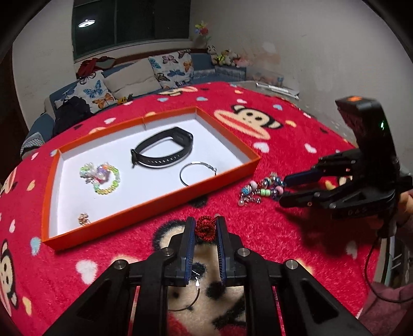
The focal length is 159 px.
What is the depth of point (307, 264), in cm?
13.3
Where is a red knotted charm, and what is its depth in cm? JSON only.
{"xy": [205, 229], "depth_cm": 12.2}
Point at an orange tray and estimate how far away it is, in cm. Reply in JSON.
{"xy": [153, 203], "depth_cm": 14.9}
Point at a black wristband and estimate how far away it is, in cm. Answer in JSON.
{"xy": [162, 151], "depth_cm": 24.2}
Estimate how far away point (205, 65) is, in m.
1.88
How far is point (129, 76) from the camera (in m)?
1.27
